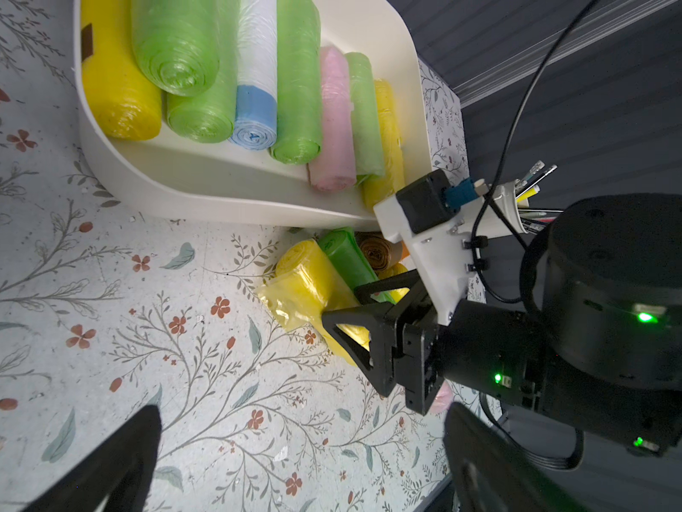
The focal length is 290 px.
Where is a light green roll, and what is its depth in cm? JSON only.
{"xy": [174, 25], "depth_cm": 15.4}
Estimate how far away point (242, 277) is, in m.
0.256
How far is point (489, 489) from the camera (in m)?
0.077
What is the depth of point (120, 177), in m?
0.153
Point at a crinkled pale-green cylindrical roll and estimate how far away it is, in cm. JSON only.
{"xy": [370, 161], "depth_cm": 32.1}
